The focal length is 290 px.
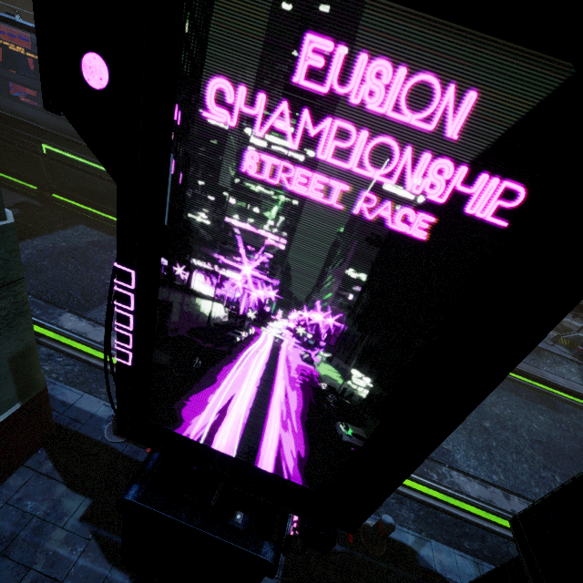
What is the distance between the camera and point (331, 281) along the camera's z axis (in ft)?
4.61

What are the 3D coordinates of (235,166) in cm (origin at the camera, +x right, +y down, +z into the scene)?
(-24, -54, 126)

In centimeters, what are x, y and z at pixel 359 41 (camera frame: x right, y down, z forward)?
(23, -85, 99)

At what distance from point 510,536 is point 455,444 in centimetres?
221

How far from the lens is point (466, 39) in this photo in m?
0.93

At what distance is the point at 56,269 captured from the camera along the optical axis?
376 inches

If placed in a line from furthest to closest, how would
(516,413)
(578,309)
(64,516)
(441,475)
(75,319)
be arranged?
(578,309) → (516,413) → (75,319) → (441,475) → (64,516)

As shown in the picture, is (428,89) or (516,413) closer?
(428,89)

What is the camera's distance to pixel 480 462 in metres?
8.20

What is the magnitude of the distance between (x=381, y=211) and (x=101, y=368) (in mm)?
7873

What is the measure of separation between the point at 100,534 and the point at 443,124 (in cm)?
567

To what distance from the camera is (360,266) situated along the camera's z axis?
52.7 inches

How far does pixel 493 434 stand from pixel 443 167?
1127 cm

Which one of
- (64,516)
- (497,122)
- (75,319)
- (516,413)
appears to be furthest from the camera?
(516,413)

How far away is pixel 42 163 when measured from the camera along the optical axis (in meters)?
11.6

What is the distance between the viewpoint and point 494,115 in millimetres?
997

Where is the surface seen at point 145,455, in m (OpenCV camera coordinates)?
(-2.41, 2.71, 4.81)

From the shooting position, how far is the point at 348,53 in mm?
1007

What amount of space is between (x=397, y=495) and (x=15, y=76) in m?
17.9

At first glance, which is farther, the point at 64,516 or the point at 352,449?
the point at 64,516

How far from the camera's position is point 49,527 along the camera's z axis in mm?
3781

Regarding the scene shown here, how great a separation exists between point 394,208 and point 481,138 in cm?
36

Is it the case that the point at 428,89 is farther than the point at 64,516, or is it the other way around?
the point at 64,516
